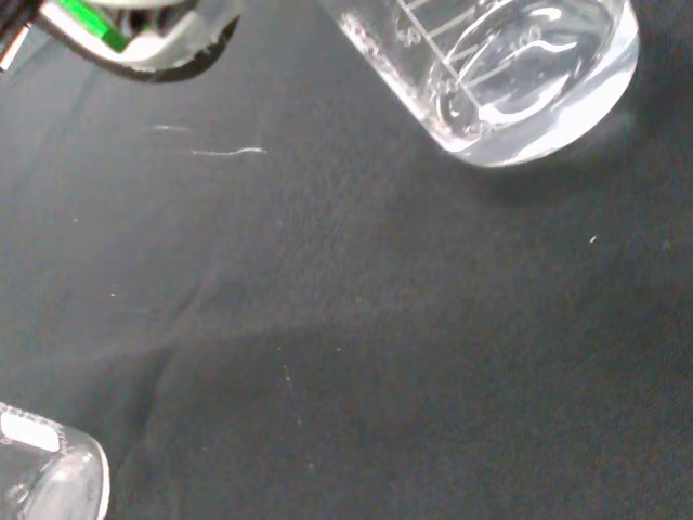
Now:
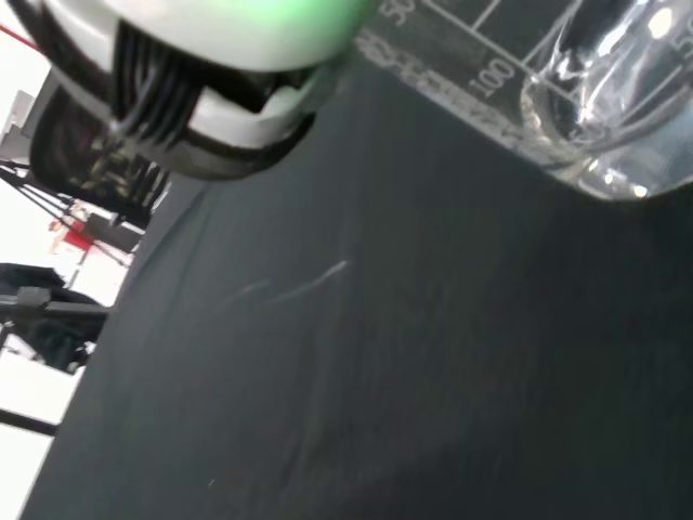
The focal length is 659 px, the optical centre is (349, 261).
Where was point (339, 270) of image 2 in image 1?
[253, 152]
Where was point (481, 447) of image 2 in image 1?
[334, 333]
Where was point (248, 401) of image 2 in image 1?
[153, 238]
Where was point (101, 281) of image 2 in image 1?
out of view
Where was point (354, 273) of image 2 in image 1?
[266, 161]
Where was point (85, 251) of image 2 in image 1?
out of view
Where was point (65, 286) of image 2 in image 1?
out of view
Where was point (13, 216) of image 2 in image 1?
out of view
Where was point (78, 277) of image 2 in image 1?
out of view
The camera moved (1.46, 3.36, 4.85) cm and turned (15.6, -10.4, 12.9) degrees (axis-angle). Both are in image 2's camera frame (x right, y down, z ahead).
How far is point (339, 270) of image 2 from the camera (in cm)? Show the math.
Match in image 1: (253, 152)
Lens distortion: small
Without the rotation = (253, 152) rotated by (-15.6, 10.4, -12.9) degrees = (372, 342)
Parallax in y = 342 − 270 = 72 px
Pixels from centre = 342 − 261 = 81 px
Depth = (focal length × move down − pixels from centre × move ahead) / parallax = (659 × 3.36 − 81 × 4.85) / 72 = (2214.24 − 392.85) / 72 = 1821.39 / 72 = 25.3 cm
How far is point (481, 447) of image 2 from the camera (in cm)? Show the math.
Match in image 1: (334, 333)
Lens distortion: small
Without the rotation = (334, 333) rotated by (-15.6, 10.4, -12.9) degrees = (497, 514)
Parallax in y = 514 − 447 = 67 px
Pixels from centre = 514 − 261 = 253 px
Depth = (focal length × move down − pixels from centre × move ahead) / parallax = (659 × 3.36 − 253 × 4.85) / 67 = (2214.24 − 1227.05) / 67 = 987.19 / 67 = 14.7 cm
